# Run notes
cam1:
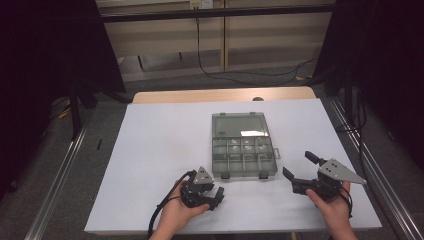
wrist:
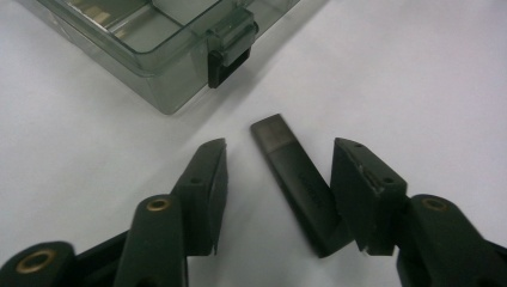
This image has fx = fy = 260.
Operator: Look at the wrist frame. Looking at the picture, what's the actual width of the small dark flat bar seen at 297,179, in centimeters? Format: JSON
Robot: {"result_cm": 1.6}
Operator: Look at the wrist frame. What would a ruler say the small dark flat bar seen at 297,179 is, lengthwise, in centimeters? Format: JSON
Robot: {"result_cm": 6.0}
